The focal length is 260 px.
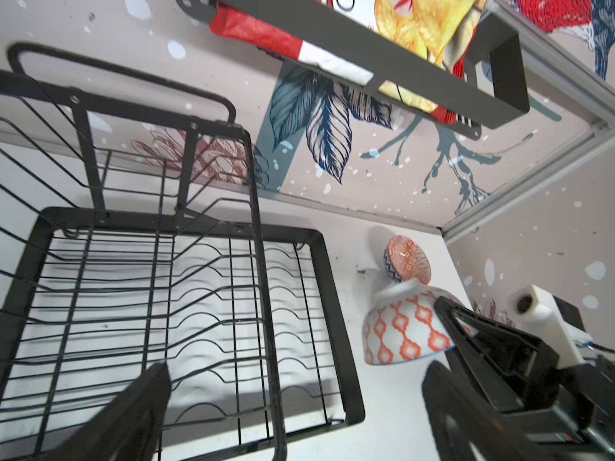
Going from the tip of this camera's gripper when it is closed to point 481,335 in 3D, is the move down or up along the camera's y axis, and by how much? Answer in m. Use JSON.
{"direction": "down", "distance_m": 0.036}

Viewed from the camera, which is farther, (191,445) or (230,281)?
(230,281)

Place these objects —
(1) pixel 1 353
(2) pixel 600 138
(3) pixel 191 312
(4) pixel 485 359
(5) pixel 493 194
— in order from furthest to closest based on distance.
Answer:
(5) pixel 493 194
(2) pixel 600 138
(3) pixel 191 312
(1) pixel 1 353
(4) pixel 485 359

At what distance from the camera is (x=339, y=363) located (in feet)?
1.40

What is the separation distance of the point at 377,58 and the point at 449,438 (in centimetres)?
26.9

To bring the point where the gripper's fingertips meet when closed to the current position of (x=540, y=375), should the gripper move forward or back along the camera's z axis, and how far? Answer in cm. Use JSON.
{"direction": "forward", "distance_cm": 10.2}

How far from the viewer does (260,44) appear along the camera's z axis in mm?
229

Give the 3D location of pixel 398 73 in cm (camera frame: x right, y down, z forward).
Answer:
(9.0, -14.8, 26.3)

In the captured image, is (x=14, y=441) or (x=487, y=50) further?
(x=487, y=50)

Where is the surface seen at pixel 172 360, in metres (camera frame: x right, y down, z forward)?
(-0.177, 0.159, 0.332)

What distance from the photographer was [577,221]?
1.936 ft

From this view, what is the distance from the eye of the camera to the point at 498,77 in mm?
362

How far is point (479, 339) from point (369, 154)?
422 mm

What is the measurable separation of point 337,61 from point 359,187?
42.2 centimetres

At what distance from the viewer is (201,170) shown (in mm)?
532

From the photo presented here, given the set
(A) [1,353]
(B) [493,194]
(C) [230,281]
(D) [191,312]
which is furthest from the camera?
(B) [493,194]

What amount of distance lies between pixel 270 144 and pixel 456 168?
45.4 cm

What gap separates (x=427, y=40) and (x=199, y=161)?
0.43 metres

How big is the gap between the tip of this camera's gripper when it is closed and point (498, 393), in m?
0.18

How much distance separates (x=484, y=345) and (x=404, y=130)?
0.42 metres

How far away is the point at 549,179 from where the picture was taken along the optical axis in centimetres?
63.9

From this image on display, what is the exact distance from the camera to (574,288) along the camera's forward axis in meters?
0.58

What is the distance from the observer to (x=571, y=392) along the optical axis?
7.02 inches

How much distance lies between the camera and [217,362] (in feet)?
1.17

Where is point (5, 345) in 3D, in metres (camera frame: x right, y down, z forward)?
(-0.313, 0.111, 0.255)

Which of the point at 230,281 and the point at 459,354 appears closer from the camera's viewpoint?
the point at 459,354

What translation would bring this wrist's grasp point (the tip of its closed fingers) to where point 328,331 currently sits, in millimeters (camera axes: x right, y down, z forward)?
(40, 113, 357)
